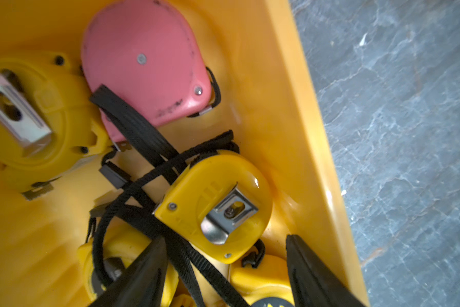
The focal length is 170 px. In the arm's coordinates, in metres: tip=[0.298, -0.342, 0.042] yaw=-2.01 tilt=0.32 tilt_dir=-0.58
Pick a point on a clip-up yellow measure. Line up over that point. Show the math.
Clip-up yellow measure: pixel (215, 206)
Spot straight below the gripper: (223, 247)
Offset right in the picture ≈ -0.004 m
Offset up in the picture ≈ 0.026 m
Picture right, in the arm's axes = (cos(yaw), sin(yaw)) = (cos(-2.01), sin(-2.01)) = (-0.425, -0.905)
Picture up, in the arm's axes = (-sin(yaw), cos(yaw)) = (0.905, -0.425)
Move = offset right × picture right + offset up × picture up = -0.004 × (-0.425, -0.905) + 0.026 × (0.905, -0.425) = (0.025, -0.007) m
Goal = tip + move = (0.298, -0.342) + (0.025, -0.007) = (0.323, -0.349) m
Distance to move = √(0.025² + (-0.007)²) = 0.026 m
Lined up already (within 0.02 m)? 0.026 ≥ 0.02, so no
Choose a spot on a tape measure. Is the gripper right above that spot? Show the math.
Tape measure: pixel (39, 126)
Spot straight below the gripper: (223, 247)
Offset right in the picture ≈ -0.086 m
Offset up in the picture ≈ 0.061 m
Picture right, in the arm's axes = (cos(yaw), sin(yaw)) = (cos(-2.01), sin(-2.01)) = (-0.425, -0.905)
Picture up, in the arm's axes = (-sin(yaw), cos(yaw)) = (0.905, -0.425)
Move = offset right × picture right + offset up × picture up = -0.086 × (-0.425, -0.905) + 0.061 × (0.905, -0.425) = (0.092, 0.052) m
Goal = tip + move = (0.298, -0.342) + (0.092, 0.052) = (0.390, -0.290) m
Distance to move = √(0.092² + 0.052²) = 0.106 m
Lined up (within 0.02 m)? 0.106 ≥ 0.02, so no
